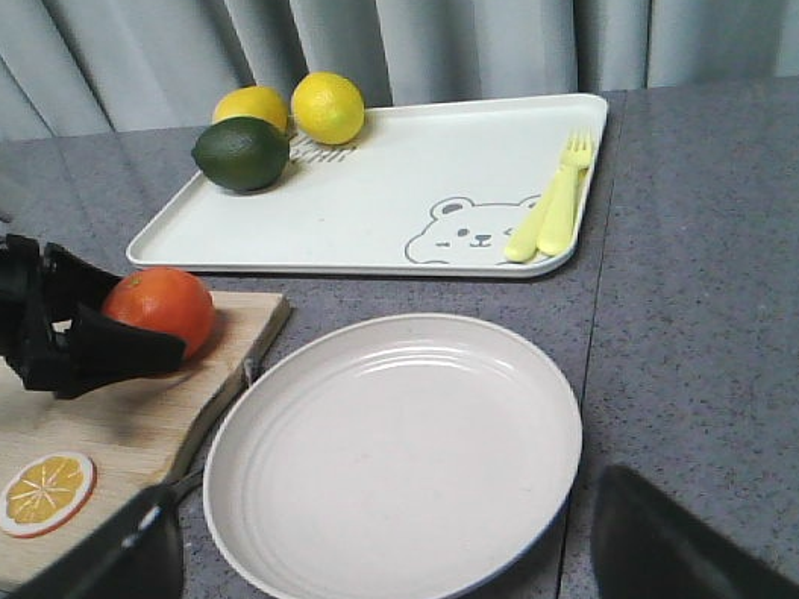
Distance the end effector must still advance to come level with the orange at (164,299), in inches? Approx. 13.4 in.
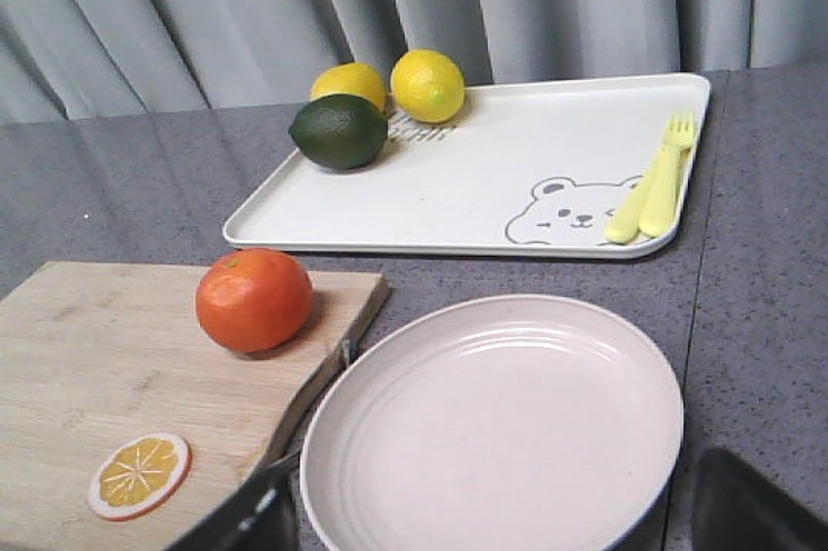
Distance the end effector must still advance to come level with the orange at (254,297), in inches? Approx. 13.1 in.
